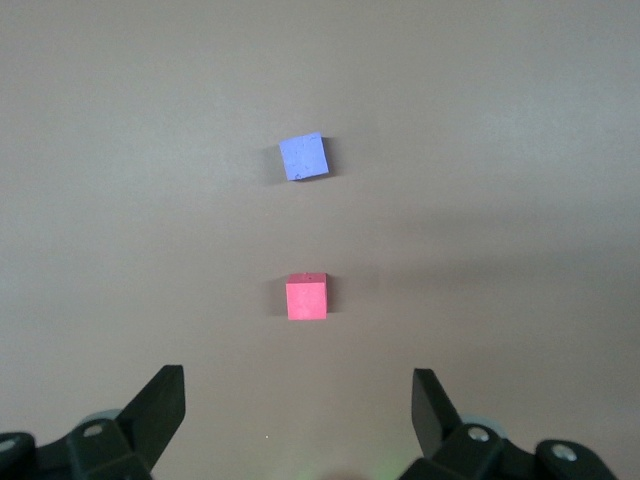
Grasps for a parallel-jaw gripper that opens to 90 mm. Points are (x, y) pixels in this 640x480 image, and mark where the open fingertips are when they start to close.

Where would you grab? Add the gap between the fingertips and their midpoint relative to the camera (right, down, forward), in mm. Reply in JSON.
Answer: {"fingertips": [[279, 164], [331, 151]], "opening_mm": 81, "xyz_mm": [-27, -131, 591]}

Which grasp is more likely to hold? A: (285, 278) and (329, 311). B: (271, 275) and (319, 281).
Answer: A

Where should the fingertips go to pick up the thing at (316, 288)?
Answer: [[283, 295], [332, 294]]

